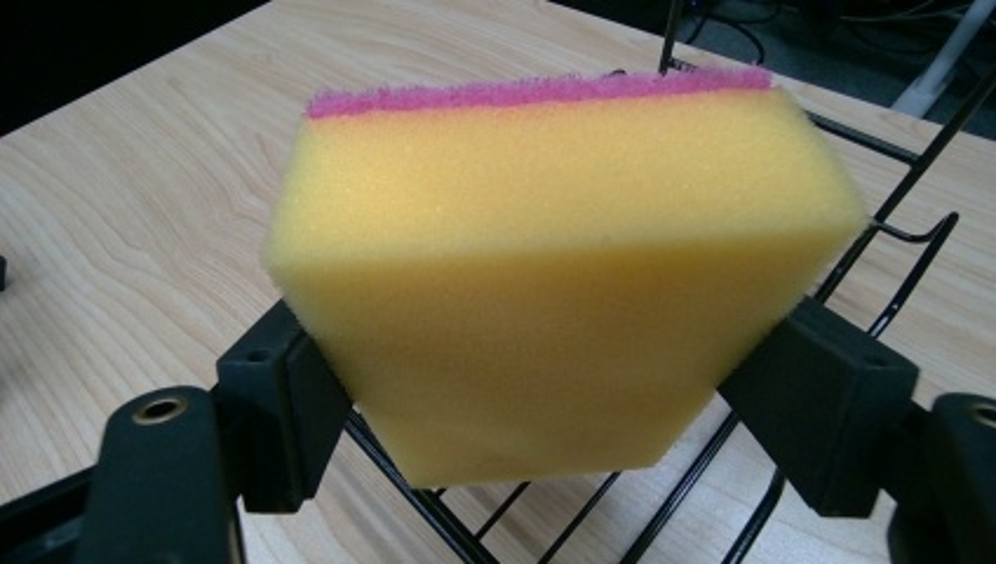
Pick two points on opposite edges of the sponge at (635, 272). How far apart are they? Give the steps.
True span ≈ 5.9 cm
Edges: (285, 295), (828, 260)
Apparent span = √((828 - 285)² + (295 - 260)²) = 544 px
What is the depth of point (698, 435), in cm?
18.8
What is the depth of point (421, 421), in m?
0.089
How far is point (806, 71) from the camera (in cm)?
139.1
